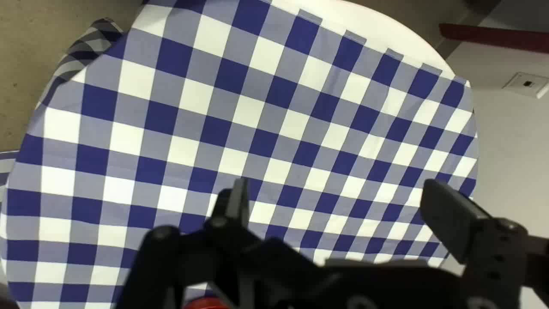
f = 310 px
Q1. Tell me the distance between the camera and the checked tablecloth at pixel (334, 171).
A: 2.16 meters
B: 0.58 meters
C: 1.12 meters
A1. B: 0.58 meters

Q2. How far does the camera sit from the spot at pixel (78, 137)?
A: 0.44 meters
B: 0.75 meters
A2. A: 0.44 meters

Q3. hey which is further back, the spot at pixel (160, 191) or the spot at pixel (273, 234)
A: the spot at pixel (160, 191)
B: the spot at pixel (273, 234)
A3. B: the spot at pixel (273, 234)

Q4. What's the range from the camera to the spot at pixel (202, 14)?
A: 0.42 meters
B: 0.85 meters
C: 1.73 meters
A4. A: 0.42 meters

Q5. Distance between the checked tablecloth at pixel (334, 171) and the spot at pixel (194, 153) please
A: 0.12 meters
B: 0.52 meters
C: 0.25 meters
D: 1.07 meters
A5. C: 0.25 meters

